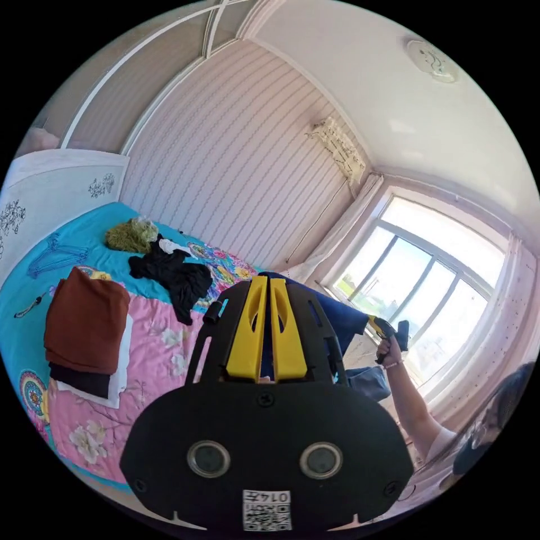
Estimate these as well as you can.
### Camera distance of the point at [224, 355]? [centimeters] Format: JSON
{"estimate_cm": 6.5}

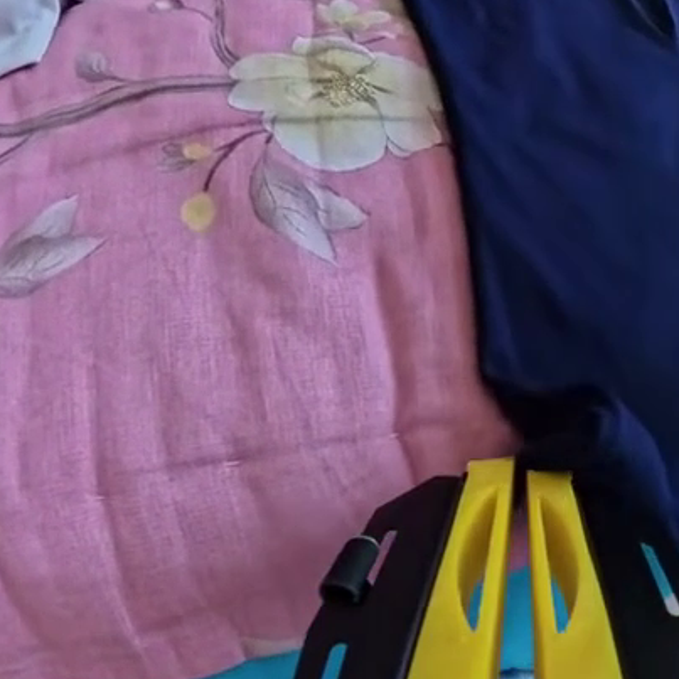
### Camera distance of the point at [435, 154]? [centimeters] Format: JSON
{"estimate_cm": 20.8}

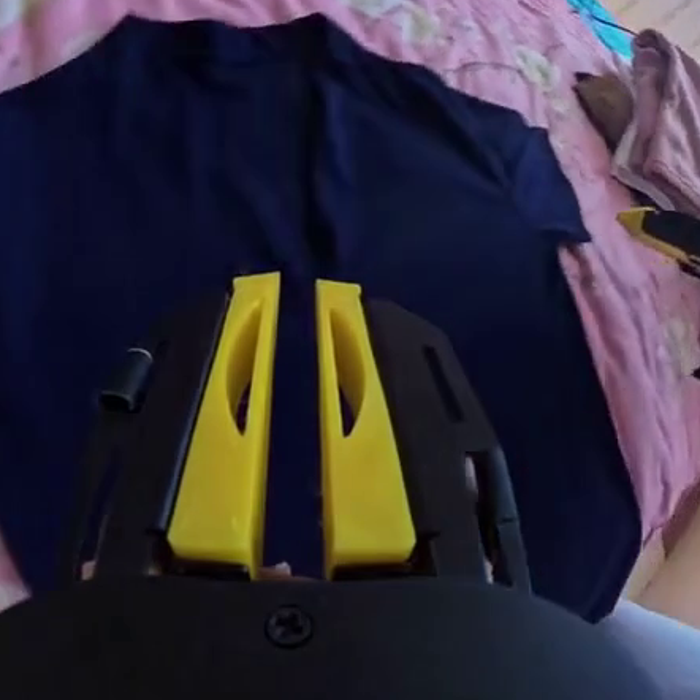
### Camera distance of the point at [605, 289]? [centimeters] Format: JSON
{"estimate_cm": 42.7}

